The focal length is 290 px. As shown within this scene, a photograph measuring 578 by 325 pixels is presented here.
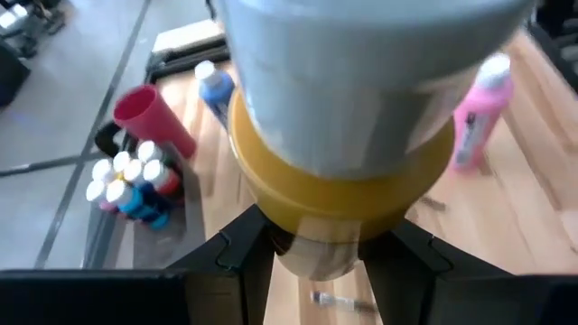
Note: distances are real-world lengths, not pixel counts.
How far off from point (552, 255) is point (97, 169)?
587mm

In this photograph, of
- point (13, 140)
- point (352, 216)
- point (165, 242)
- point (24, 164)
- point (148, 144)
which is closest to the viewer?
point (352, 216)

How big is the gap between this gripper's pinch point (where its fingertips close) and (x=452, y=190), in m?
0.335

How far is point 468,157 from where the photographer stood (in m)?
0.356

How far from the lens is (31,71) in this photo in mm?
2904

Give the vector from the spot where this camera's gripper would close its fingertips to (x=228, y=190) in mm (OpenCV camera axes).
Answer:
(-110, 21, 363)

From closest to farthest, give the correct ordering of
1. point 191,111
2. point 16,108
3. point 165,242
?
point 165,242 < point 191,111 < point 16,108

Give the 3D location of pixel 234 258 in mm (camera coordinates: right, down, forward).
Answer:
(-12, 20, 63)

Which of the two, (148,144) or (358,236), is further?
(148,144)

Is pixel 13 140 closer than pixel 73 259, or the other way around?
pixel 73 259

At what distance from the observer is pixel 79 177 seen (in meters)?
1.887

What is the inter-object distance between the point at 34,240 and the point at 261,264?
2252 millimetres

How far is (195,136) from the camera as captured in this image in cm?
55.7

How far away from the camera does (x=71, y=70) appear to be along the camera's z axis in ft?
8.862

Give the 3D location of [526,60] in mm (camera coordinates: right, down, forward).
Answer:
(365, -162, 449)

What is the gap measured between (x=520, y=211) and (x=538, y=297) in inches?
15.49

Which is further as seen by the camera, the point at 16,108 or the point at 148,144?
the point at 16,108

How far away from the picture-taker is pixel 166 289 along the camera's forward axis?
3.4 centimetres

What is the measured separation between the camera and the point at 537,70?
1.428 feet

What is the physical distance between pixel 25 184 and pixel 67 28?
214.3 centimetres

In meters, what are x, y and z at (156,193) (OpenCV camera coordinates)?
(-0.198, 0.042, 0.430)

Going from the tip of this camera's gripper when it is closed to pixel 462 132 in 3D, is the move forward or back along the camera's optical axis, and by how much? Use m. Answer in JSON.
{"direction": "forward", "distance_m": 0.213}

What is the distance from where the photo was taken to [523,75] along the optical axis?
437mm

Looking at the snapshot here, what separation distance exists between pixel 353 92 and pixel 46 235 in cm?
224.2

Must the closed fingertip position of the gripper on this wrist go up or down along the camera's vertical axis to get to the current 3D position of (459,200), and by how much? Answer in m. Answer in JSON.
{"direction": "down", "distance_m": 0.026}

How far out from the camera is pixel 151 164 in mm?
398

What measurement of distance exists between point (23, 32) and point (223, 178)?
4.143 meters
